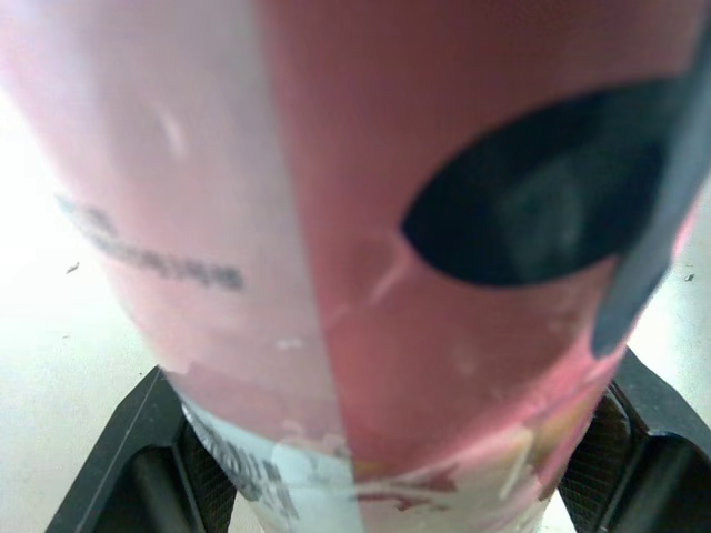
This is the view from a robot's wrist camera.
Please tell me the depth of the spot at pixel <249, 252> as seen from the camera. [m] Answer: 0.045 m
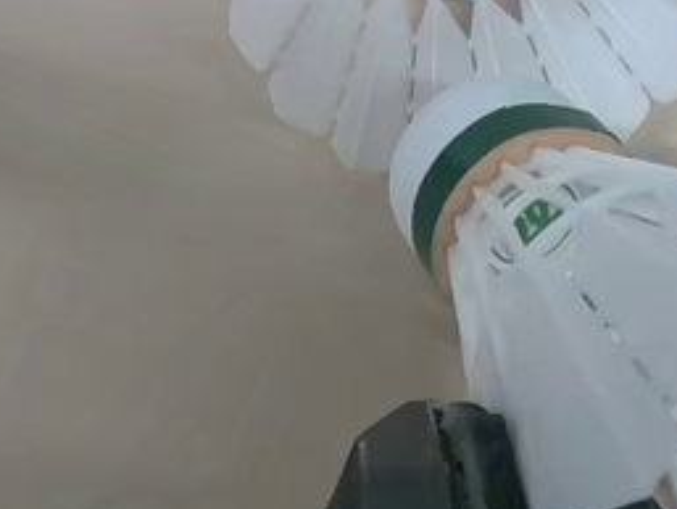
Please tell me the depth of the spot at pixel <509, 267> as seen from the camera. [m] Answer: 0.099 m
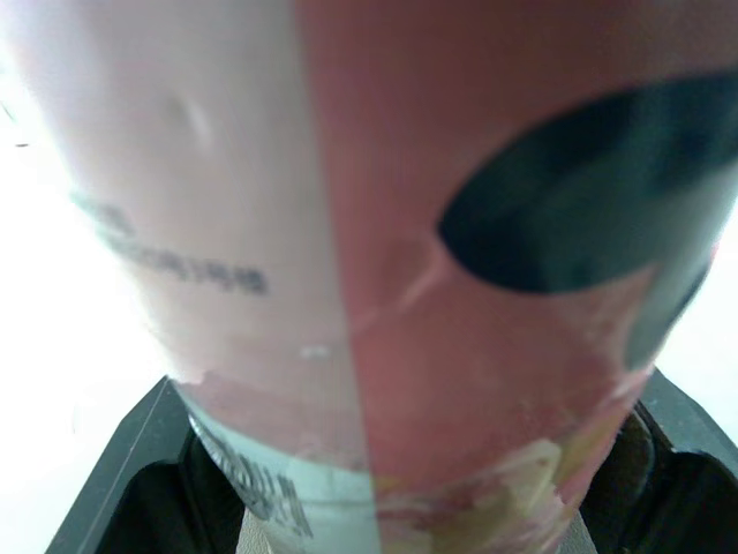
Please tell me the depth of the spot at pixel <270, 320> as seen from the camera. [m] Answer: 0.044 m
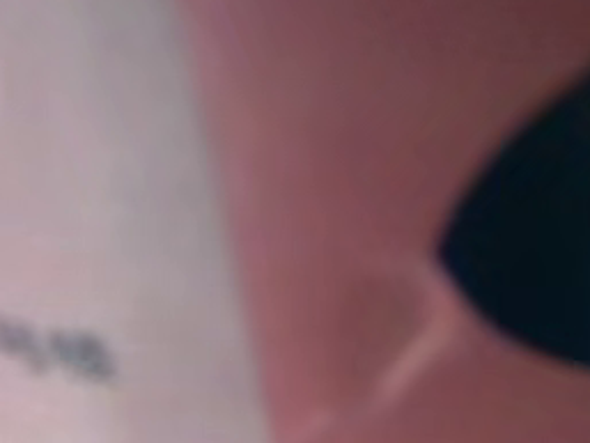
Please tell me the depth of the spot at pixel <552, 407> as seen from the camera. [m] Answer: 0.045 m
